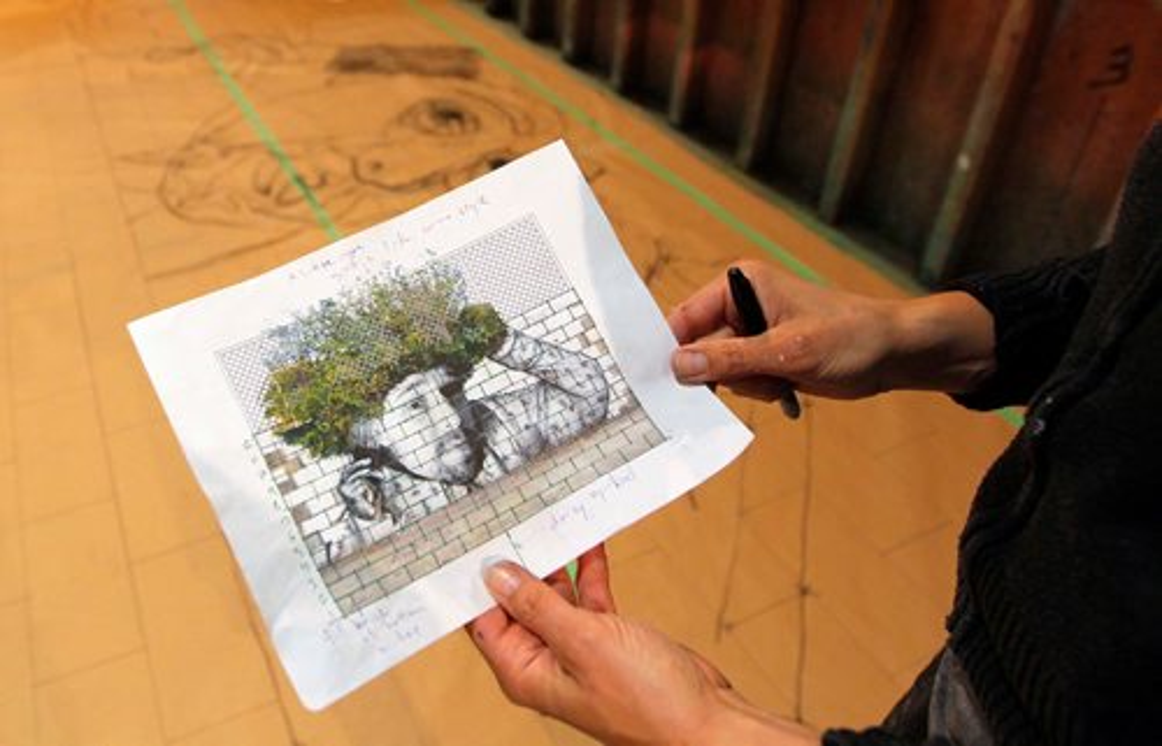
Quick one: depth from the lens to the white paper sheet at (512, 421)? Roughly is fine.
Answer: approximately 684 mm
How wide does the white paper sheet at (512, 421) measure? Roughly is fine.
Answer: approximately 265 mm
